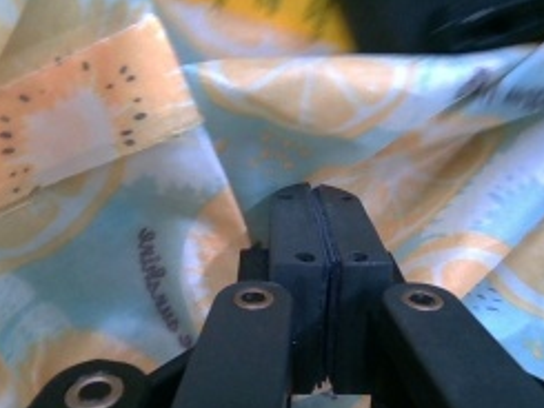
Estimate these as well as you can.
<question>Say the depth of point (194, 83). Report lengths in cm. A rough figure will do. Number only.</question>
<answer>11</answer>
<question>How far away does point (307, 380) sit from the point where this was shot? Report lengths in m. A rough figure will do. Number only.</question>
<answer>0.09</answer>
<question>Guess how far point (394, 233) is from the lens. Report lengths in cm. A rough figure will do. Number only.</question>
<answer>14</answer>
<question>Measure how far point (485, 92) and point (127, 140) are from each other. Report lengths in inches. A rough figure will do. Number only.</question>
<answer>4</answer>
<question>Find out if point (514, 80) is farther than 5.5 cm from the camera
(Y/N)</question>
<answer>Y</answer>
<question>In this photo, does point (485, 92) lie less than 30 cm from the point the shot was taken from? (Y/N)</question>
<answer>Y</answer>
